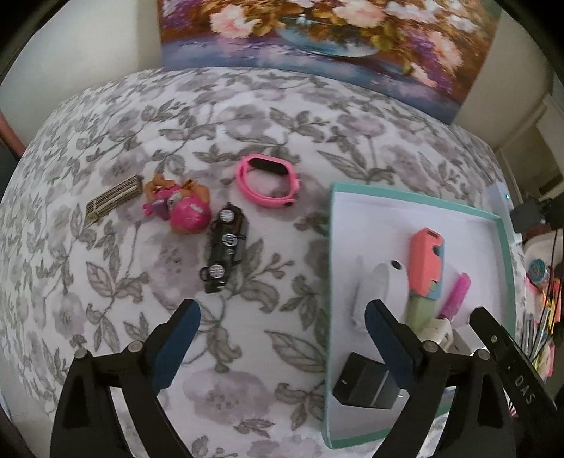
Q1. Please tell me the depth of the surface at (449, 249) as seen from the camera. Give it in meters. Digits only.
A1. 0.199

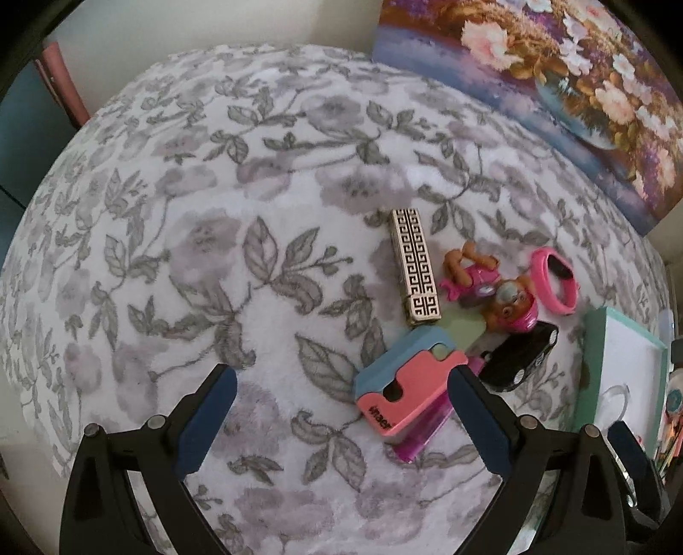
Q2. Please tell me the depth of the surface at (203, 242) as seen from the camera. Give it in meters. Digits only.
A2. 0.175

